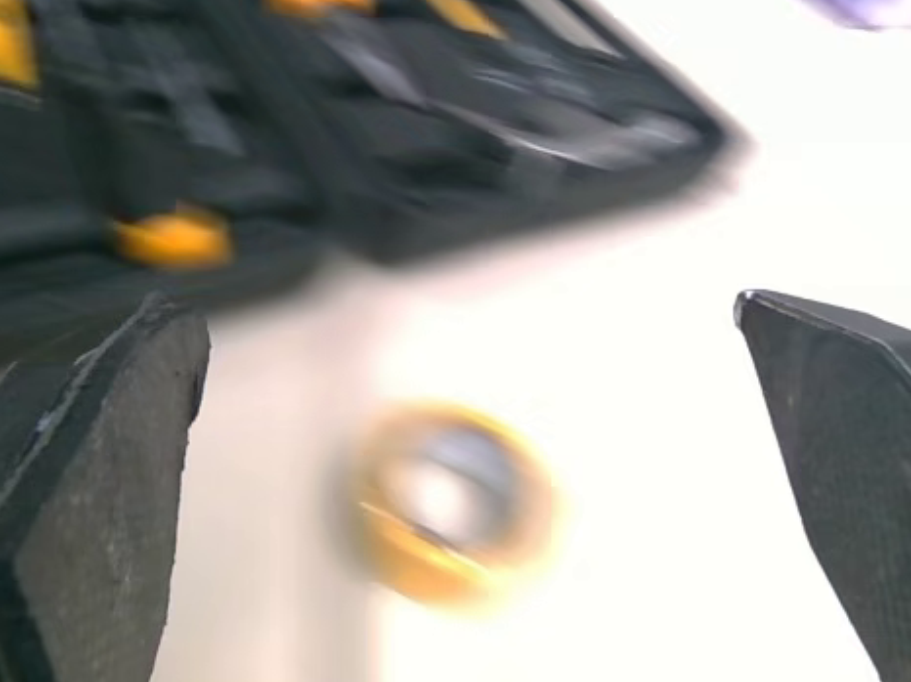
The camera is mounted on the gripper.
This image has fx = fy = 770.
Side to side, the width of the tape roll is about 4.5cm.
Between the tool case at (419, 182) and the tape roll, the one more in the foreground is the tape roll.
